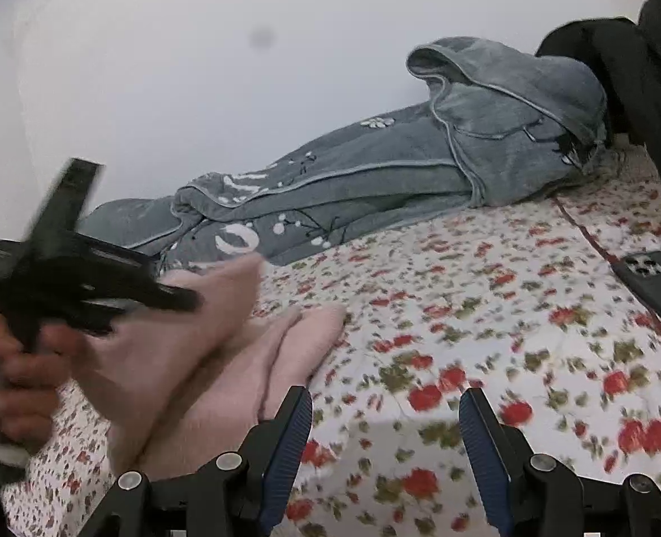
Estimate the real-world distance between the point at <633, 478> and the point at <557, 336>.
0.181 meters.

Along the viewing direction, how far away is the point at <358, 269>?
0.517 meters.

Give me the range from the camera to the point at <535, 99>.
0.475 meters.

